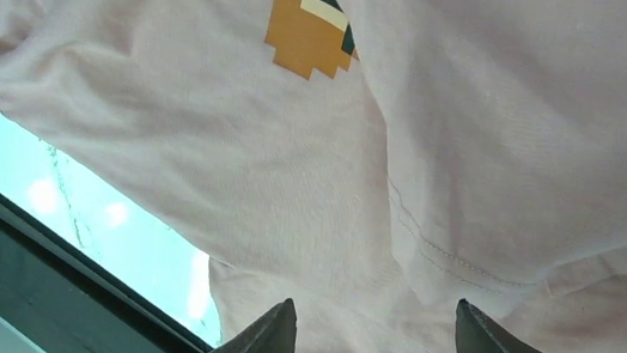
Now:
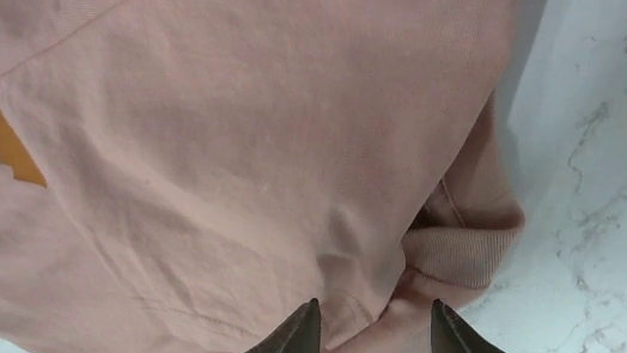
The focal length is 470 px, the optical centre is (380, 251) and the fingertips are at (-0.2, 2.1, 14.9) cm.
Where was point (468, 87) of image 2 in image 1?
out of view
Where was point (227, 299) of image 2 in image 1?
[510, 249]
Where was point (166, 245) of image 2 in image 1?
[470, 168]
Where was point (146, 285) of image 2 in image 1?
[417, 201]
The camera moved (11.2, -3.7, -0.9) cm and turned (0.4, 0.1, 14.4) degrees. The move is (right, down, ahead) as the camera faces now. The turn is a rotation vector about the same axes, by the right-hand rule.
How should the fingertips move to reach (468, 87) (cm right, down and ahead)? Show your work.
Same point in image 1: out of view, so can't triangulate
Depth by eye ≈ 13.9 cm
Right of the camera = (x - centre x) × depth / focal length = (468 - 380) × 13.9 / 470 = 2.6 cm
Down from the camera = (y - centre y) × depth / focal length = (87 - 251) × 13.9 / 470 = -4.9 cm
From the fingertips = (right, down, depth) - fingertips = (2.6, -4.9, 13.9) - (-0.2, 2.1, 14.9) = (2.8, -7.0, -1.0) cm
Is that point where the fingertips would close? no
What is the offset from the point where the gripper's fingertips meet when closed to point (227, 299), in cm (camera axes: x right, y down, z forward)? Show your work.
Same point in image 1: (510, 249)
Lens distortion: small
Corrected for the turn = (510, 249) rotated by (-0.4, -0.1, -14.4) degrees = (505, 220)
Parallax in x = 505 - 227 = 278 px
Pixels from centre = 505 - 380 = 125 px
Depth = (focal length × move right - pixels from centre × move ahead) / parallax = (470 × 11.2 - 125 × (-0.9)) / 278 = (5264 - (-112.5)) / 278 = 5376.5 / 278 = 19.3 cm
Right of the camera = (x - centre x) × depth / focal length = (227 - 380) × 19.3 / 470 = -6.3 cm
Down from the camera = (y - centre y) × depth / focal length = (299 - 251) × 19.3 / 470 = 2.0 cm
From the fingertips = (right, down, depth) - fingertips = (-6.3, 2.0, 19.3) - (-0.2, 2.1, 14.9) = (-6.1, -0.1, 4.4) cm
Is that point where the fingertips would close? no
